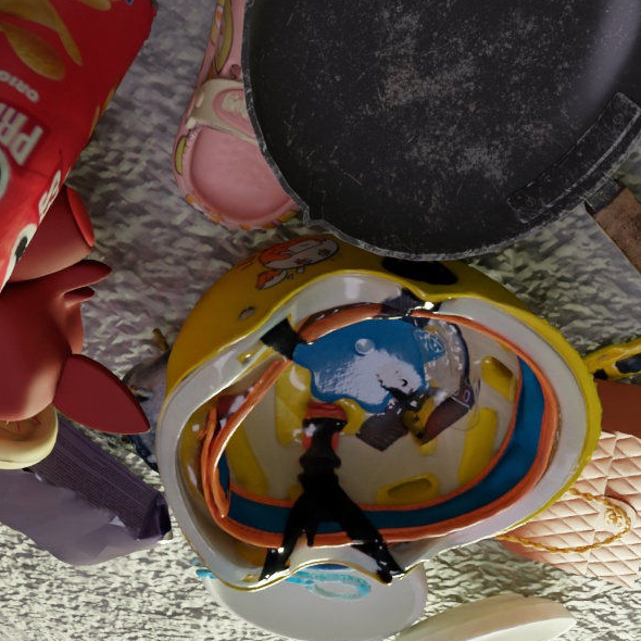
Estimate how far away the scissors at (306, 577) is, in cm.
72.4
